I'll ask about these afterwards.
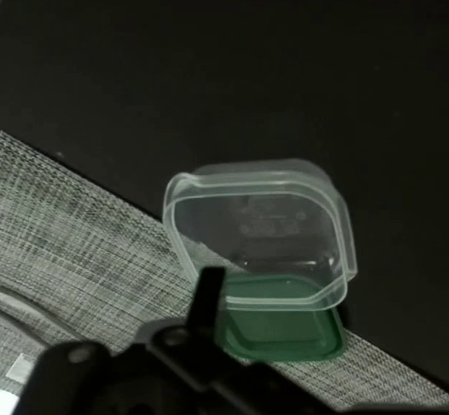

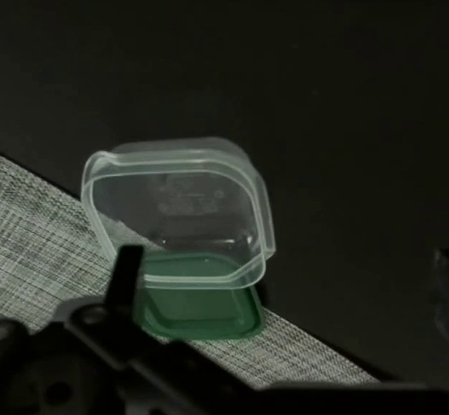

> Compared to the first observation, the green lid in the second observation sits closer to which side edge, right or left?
left
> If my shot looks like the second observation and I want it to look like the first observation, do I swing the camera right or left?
left
